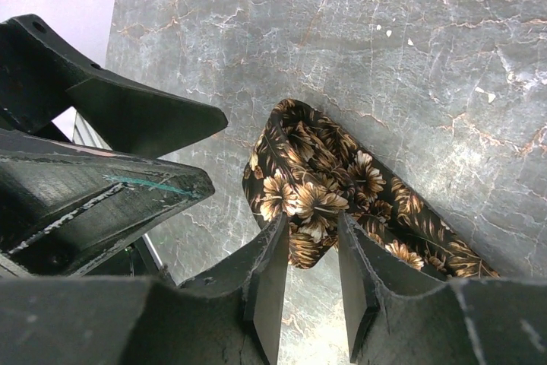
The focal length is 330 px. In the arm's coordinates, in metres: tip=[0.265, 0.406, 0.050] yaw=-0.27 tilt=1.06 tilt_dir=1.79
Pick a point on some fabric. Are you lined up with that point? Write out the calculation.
Fabric: at (314, 175)
Going straight down, the gripper lands at: (312, 220)
Offset right in the picture ≈ 0.002 m
Offset up in the picture ≈ 0.021 m
Picture right, in the arm's axes = (cos(yaw), sin(yaw)) = (cos(-0.27), sin(-0.27)) = (0.964, -0.267)
Picture up, in the arm's axes = (-sin(yaw), cos(yaw)) = (0.267, 0.964)
Move = offset right × picture right + offset up × picture up = 0.002 × (0.964, -0.267) + 0.021 × (0.267, 0.964) = (0.008, 0.020) m
Goal = tip + move = (0.265, 0.406) + (0.008, 0.020) = (0.273, 0.426) m
Distance to move = √(0.008² + 0.020²) = 0.022 m
Lined up (within 0.02 m)? 0.022 ≥ 0.02, so no
